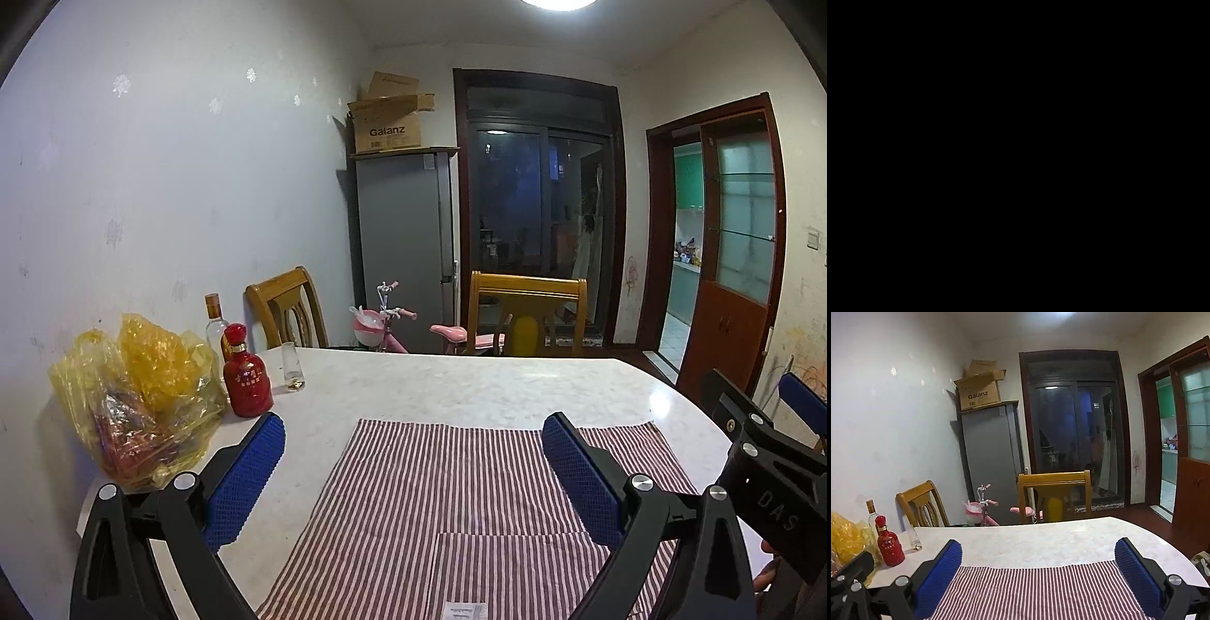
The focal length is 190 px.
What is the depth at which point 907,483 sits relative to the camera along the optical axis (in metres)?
1.122

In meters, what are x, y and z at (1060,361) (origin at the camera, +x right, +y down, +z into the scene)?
(0.565, -1.614, 2.567)

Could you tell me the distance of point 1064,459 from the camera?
2.819 m

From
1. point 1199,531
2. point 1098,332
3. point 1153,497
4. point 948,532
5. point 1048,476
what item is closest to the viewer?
point 948,532

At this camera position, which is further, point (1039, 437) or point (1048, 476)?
point (1039, 437)

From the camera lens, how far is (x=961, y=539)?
760mm

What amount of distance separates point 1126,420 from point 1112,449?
0.532 metres

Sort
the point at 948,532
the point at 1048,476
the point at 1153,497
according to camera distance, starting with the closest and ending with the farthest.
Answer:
the point at 948,532, the point at 1048,476, the point at 1153,497

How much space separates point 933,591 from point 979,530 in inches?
31.77

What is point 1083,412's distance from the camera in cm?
269.5

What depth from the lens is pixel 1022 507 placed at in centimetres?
106.5

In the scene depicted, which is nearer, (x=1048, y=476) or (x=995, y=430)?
(x=1048, y=476)

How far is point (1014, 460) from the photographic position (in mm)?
1973

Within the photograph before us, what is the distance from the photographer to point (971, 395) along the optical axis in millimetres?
1951

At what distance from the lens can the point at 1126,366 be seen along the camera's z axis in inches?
91.87

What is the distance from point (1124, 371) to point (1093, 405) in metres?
0.781

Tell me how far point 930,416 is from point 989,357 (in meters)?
1.644

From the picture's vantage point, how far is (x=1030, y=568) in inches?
20.22

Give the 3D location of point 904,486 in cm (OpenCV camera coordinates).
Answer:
(-77.5, 11.4, 109.0)

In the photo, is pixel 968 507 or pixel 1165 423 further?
pixel 1165 423

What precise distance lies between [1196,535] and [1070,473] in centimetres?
173.1

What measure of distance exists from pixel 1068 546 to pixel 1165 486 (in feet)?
11.871

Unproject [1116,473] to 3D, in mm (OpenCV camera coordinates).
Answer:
(1544, 100, 2783)
